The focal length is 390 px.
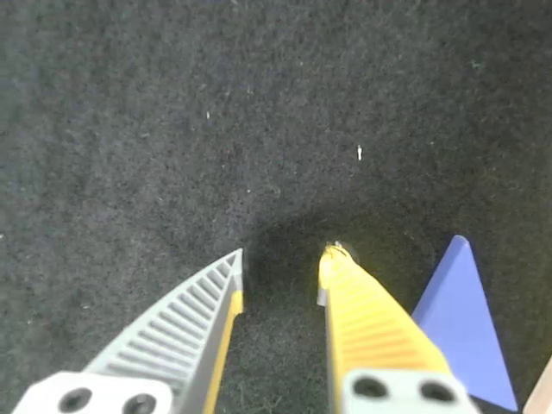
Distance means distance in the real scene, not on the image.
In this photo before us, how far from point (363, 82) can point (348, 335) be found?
0.073m

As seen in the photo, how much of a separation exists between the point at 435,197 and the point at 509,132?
1.15 inches

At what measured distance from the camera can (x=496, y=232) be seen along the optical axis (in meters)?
0.127

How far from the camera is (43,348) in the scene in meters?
0.137

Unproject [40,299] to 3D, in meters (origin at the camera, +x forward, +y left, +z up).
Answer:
(0.133, 0.077, -0.033)

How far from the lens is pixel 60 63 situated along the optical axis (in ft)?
0.385

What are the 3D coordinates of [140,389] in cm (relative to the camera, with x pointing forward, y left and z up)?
(7.2, 2.3, -3.4)

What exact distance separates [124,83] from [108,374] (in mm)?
81

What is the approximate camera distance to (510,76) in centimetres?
11.7

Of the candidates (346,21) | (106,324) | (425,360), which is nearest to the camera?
(425,360)

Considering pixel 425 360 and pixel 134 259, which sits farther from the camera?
pixel 134 259

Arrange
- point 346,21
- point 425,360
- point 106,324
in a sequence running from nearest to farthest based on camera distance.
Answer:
point 425,360 < point 346,21 < point 106,324

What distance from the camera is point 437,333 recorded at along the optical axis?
0.426 feet

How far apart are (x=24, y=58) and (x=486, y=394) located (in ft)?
0.602

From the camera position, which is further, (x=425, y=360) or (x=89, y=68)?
(x=89, y=68)

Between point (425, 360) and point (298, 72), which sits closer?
point (425, 360)

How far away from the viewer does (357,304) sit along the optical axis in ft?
0.325

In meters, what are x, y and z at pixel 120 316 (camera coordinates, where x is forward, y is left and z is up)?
(0.134, 0.050, -0.039)

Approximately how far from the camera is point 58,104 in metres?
0.120

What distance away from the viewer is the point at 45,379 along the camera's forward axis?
0.458ft

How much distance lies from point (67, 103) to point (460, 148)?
12.1 centimetres

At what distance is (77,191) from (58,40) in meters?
0.045

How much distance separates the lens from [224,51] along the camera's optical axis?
0.116m
